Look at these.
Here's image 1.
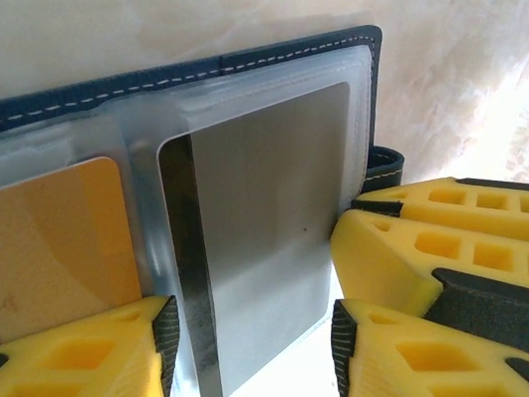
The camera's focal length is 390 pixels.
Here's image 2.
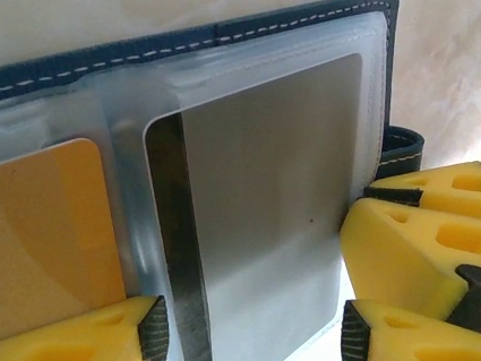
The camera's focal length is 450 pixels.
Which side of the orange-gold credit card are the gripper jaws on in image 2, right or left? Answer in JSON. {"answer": "right"}
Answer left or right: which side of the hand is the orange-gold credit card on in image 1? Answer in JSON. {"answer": "left"}
